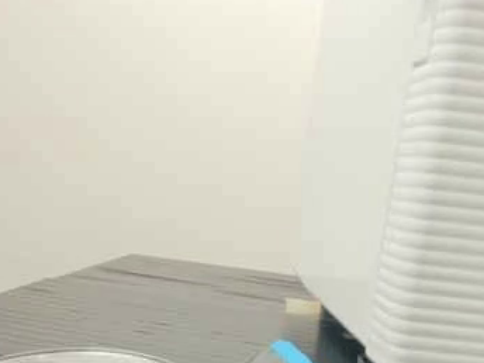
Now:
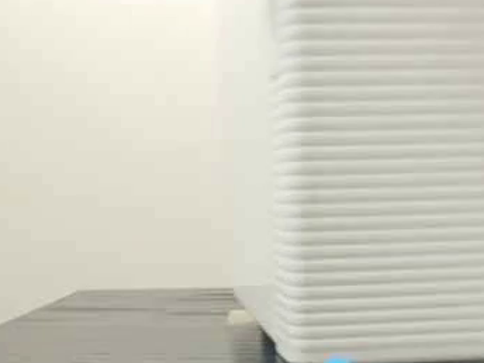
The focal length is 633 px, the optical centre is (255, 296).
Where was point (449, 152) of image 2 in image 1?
out of view
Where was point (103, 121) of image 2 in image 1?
[178, 87]
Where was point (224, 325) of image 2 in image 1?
[282, 313]
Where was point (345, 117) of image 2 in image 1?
out of view
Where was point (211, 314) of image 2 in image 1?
[270, 300]
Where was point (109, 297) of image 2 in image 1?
[159, 265]
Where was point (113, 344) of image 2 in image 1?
[169, 315]
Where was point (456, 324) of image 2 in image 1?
out of view
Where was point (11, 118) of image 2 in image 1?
[87, 71]
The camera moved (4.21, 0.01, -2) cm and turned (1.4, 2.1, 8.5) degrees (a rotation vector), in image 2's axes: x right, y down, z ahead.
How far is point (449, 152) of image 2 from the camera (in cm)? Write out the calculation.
Same point in image 1: out of view, so can't triangulate
Estimated depth ≈ 34.1 cm
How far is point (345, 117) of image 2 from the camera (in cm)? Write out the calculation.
Same point in image 1: out of view, so can't triangulate
Estimated depth ≈ 33.5 cm
